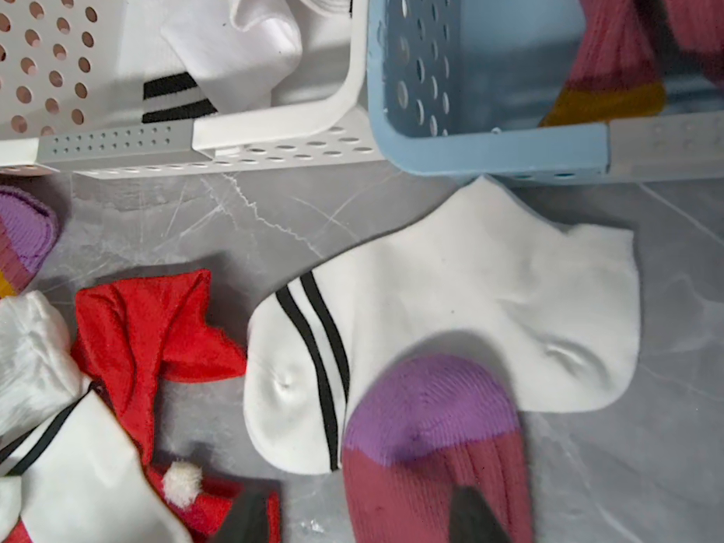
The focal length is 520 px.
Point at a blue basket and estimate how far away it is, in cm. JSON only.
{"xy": [477, 18], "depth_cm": 23.8}
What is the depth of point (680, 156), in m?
0.126
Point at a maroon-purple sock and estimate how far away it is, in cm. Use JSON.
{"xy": [435, 426], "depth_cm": 20.5}
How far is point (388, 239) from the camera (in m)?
0.238
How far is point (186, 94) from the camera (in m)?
0.294
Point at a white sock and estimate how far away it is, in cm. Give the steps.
Pixel: (508, 290)
Edges: (248, 361), (636, 270)
Apparent span = sqrt((636 - 248)^2 + (361 - 270)^2) = 399 px
Real span ≈ 16.7 cm
Depth = focal length * real span / apparent span = 520 * 16.7 / 399 = 21.8 cm
